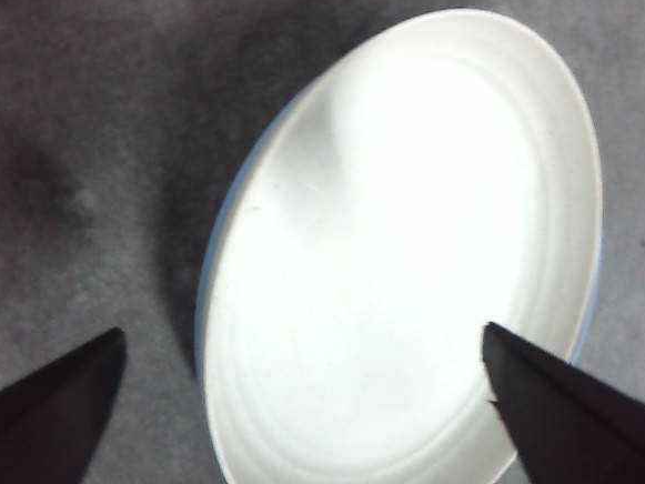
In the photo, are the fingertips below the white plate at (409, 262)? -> Yes.
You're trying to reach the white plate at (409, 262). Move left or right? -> Right.
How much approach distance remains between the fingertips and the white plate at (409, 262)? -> 0.087 m.
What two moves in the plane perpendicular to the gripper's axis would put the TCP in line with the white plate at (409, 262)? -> Right by 0.042 m and down by 0.021 m.
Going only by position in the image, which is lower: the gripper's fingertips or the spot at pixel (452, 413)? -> The spot at pixel (452, 413).
